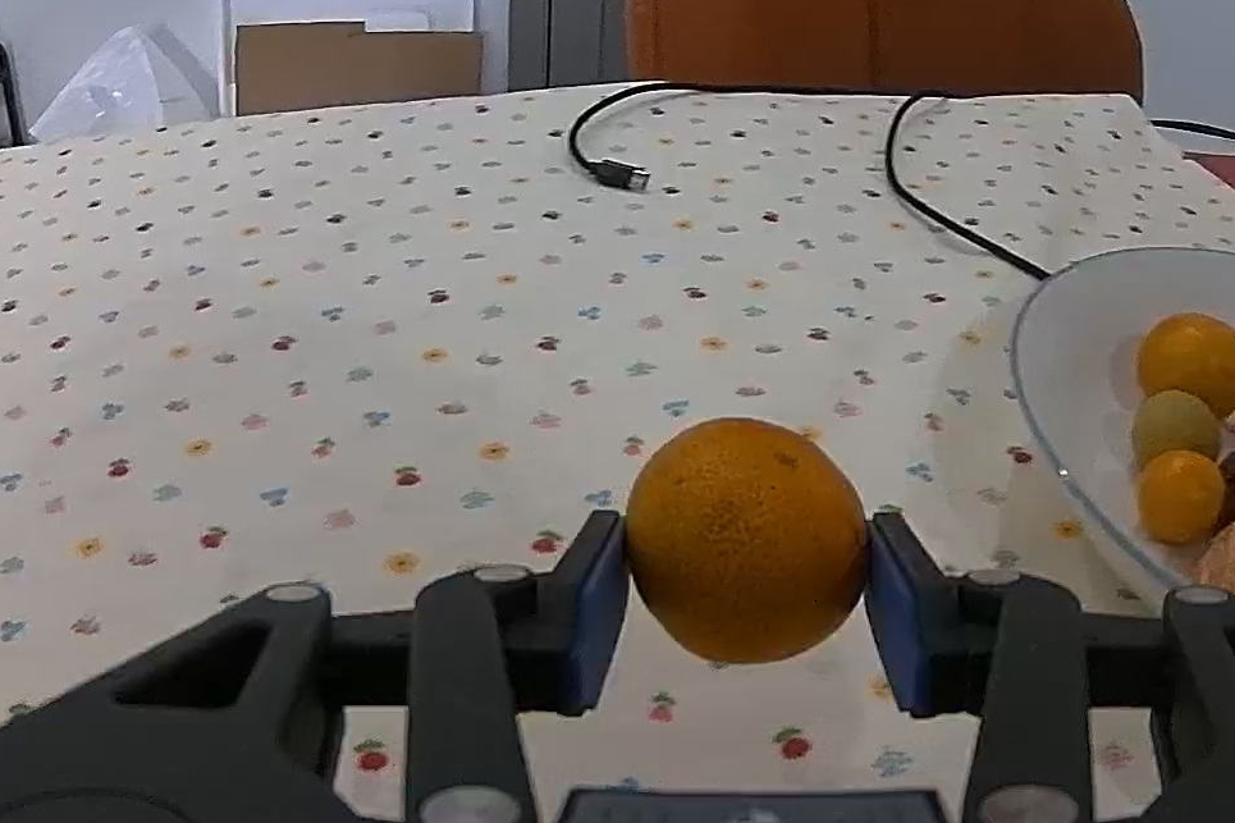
Does the orange at (x=744, y=525) have a width above 0.07 metres?
A: Yes
B: No
-> B
depth check: moving the cloth at (x=146, y=380) to the orange at (x=744, y=525), does it go closer to the camera or farther from it?
A: farther
B: closer
-> B
Determine if the orange at (x=744, y=525) sits right or left of the cloth at (x=146, y=380) in the picture.
A: right
B: left
-> A
